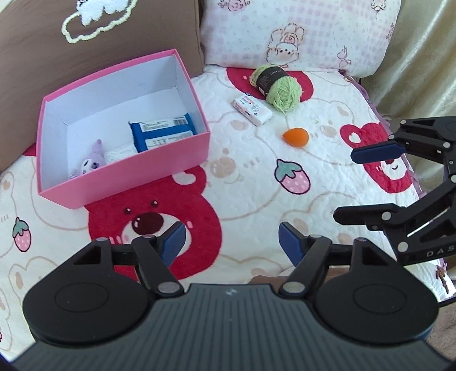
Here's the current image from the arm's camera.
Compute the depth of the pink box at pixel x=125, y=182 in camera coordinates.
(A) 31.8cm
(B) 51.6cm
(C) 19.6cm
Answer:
A
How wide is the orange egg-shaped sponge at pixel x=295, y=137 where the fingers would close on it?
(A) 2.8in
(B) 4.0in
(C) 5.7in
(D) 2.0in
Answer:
D
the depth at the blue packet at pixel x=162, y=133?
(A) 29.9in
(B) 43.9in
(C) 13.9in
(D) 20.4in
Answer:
C
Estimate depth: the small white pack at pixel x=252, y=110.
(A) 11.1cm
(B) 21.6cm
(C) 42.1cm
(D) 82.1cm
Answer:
C
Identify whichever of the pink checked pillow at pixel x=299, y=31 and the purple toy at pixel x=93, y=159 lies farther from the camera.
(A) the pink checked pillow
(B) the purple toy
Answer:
A
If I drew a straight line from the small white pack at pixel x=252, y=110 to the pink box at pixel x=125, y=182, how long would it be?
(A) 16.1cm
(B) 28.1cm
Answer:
B
